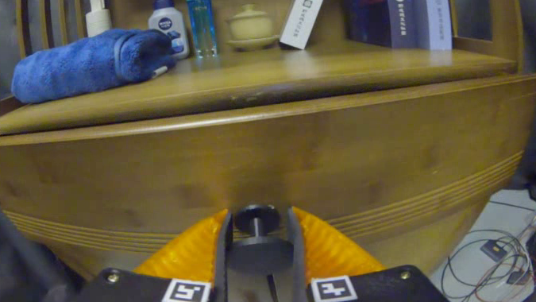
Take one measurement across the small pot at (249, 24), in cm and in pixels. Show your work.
Physical span: about 6.5 cm
Edge pixels: (228, 23), (272, 19)
Span in pixels = sqrt((272 - 228)^2 + (23 - 19)^2) = 44 px
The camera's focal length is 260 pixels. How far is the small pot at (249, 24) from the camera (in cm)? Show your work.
Distance = focal length * physical span / span in pixels = 260 * 6.5 / 44 = 38.4 cm
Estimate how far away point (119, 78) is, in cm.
20.3
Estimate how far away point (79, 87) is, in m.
0.197
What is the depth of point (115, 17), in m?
0.430
